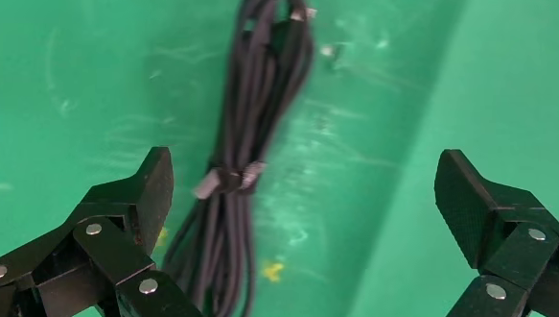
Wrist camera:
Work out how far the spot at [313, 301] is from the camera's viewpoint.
22.7 centimetres.

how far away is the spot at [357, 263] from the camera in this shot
22.3 centimetres.

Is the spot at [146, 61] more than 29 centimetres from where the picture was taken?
No.

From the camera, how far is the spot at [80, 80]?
20.2 centimetres.

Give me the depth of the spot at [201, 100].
20.5 centimetres.

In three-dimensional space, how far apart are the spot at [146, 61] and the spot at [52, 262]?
12.4 centimetres.

